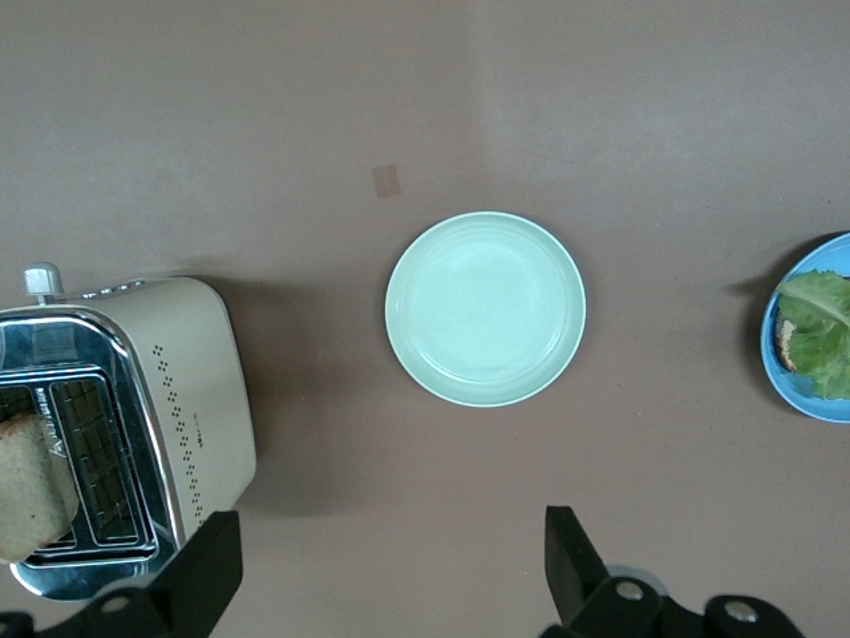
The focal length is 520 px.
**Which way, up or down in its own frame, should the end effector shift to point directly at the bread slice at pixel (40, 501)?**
down

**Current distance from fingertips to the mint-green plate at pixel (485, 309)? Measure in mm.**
378 mm

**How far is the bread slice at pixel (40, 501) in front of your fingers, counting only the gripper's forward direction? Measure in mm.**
225 mm

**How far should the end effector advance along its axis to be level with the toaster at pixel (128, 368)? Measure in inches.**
8 in

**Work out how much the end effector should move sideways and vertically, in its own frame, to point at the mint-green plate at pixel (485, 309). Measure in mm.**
67 mm right, 46 mm up

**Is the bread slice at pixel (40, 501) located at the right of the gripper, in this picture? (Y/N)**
N

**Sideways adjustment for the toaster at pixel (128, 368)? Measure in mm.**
212 mm left

